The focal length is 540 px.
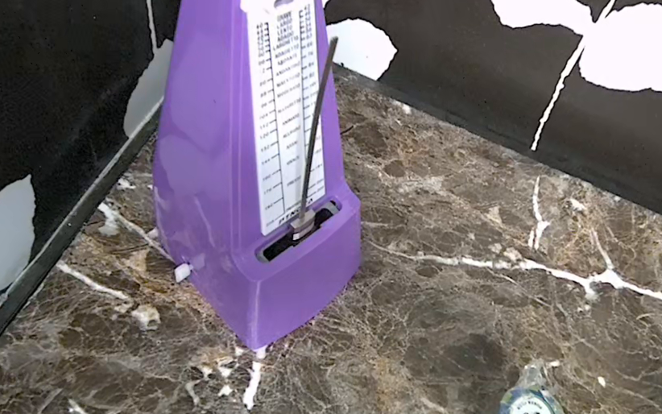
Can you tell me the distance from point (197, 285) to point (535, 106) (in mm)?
308

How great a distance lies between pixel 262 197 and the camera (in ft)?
0.914

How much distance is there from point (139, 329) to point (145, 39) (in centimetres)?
21.2

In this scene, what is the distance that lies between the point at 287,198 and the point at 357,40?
0.795 ft

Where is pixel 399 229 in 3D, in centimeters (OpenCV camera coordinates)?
(5.3, 1.6, 39.6)

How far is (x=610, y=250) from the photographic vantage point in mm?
406

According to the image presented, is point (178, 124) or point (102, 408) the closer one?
point (178, 124)

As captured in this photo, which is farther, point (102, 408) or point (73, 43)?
point (73, 43)

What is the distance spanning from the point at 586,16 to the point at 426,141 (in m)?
0.151

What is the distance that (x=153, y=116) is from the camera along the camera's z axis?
0.480 meters

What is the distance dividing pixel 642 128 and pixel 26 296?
471 millimetres

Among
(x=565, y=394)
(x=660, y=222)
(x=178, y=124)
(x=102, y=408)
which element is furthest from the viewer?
(x=660, y=222)

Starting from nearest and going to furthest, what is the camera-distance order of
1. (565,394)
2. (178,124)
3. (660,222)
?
(178,124) → (565,394) → (660,222)

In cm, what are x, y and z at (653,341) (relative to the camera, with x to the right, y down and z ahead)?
(24.2, 9.4, 36.2)

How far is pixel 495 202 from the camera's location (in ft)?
1.383

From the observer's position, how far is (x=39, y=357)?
1.067 ft

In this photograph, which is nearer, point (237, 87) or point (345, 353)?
point (237, 87)

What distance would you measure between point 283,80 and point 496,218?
0.233m

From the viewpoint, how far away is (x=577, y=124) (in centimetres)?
45.2

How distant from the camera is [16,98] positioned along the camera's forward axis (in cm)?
35.1

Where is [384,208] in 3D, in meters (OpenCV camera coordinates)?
(0.042, 0.002, 0.406)

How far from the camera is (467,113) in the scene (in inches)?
18.92

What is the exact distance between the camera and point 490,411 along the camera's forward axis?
12.77 inches
